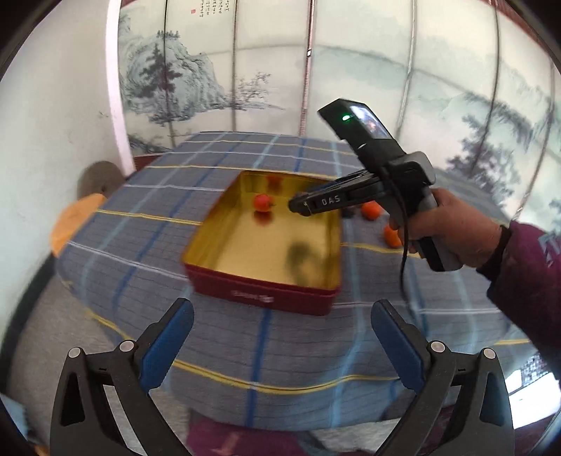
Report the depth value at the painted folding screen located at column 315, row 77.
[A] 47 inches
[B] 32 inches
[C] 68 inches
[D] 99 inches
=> [B] 32 inches
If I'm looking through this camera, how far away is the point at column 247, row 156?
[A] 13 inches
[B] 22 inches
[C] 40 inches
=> [B] 22 inches
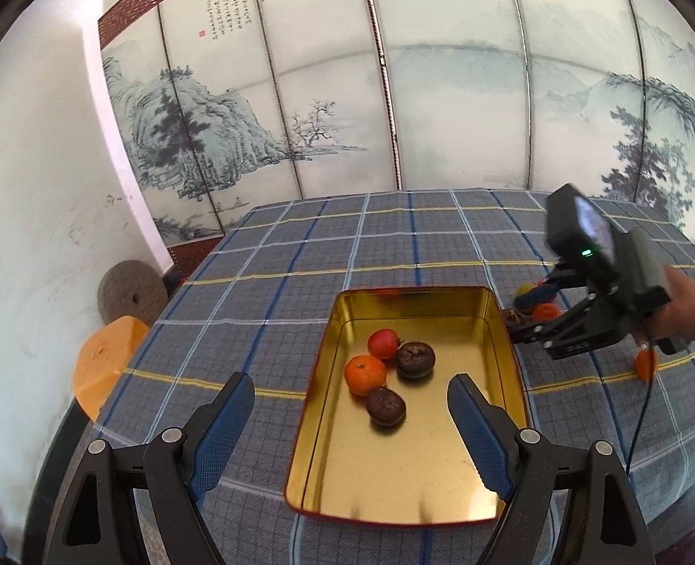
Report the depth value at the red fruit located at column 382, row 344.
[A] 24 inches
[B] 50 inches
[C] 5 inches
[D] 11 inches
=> [D] 11 inches
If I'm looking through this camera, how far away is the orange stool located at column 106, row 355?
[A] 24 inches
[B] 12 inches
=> [A] 24 inches
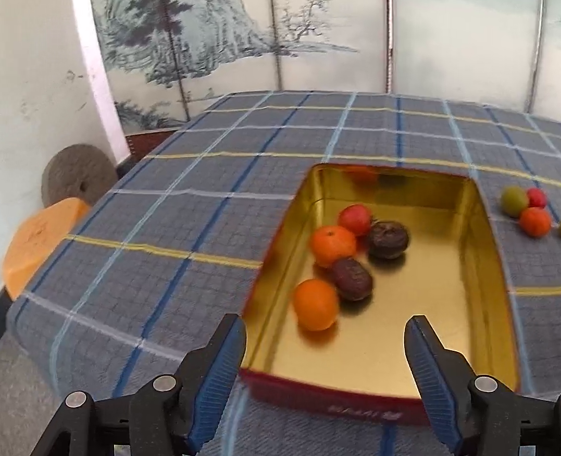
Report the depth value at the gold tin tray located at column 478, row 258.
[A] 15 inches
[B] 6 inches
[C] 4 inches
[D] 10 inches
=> [D] 10 inches
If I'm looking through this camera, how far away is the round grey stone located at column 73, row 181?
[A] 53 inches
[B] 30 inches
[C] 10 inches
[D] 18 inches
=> [A] 53 inches
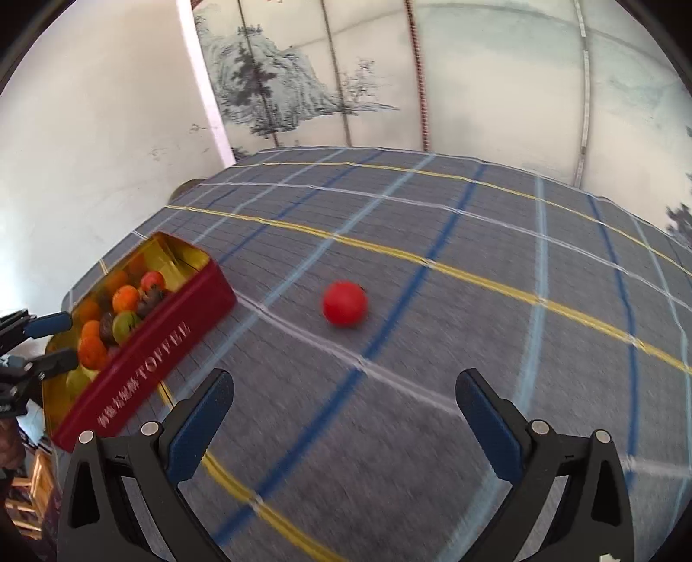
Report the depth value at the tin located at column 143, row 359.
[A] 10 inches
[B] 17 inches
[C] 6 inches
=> [C] 6 inches
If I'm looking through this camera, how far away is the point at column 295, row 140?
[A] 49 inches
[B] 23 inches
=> [A] 49 inches
